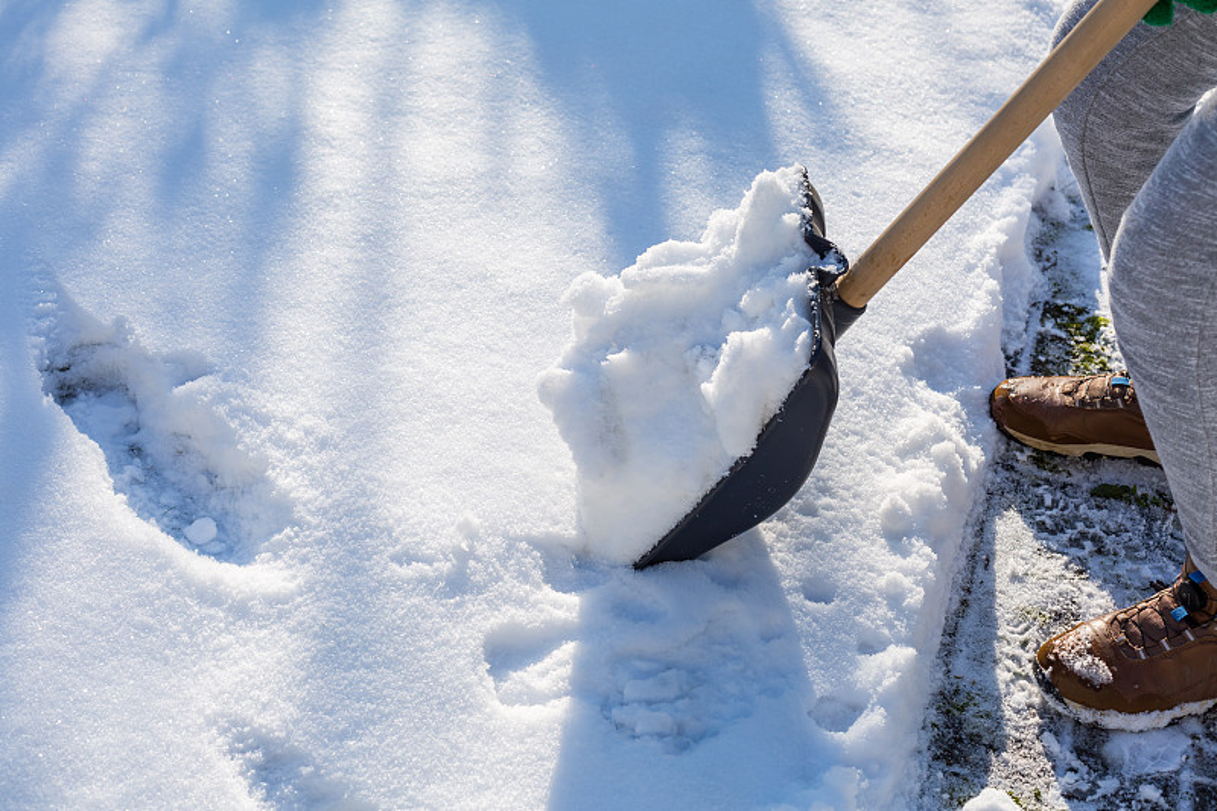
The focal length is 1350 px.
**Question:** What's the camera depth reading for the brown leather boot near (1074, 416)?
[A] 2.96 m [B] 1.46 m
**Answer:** [B]

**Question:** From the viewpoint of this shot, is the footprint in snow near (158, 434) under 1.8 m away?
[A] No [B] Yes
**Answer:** [B]

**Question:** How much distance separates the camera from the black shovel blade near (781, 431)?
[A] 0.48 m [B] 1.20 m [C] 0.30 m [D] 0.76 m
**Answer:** [B]

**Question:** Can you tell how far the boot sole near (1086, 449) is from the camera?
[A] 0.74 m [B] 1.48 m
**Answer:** [B]

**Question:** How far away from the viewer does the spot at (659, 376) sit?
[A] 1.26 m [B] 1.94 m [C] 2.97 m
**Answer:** [A]

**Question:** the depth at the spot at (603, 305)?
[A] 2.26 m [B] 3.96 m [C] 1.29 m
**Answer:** [C]

